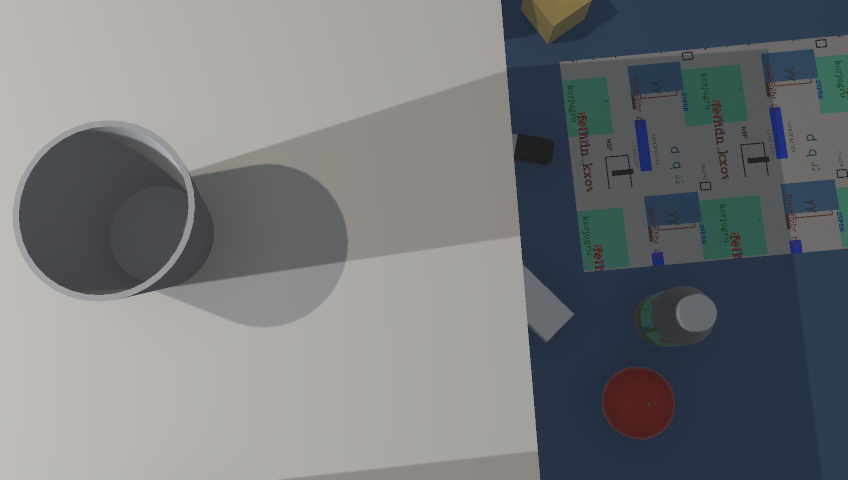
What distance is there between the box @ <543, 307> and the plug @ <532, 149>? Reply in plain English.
It's about 15.1 cm.

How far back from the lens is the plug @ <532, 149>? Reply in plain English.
Depth: 81.0 cm.

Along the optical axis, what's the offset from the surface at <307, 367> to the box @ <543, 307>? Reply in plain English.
That's about 31.5 cm.

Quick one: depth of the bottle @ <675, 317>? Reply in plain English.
I'd estimate 69.5 cm.

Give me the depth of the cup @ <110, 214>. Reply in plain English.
Looks like 47.4 cm.

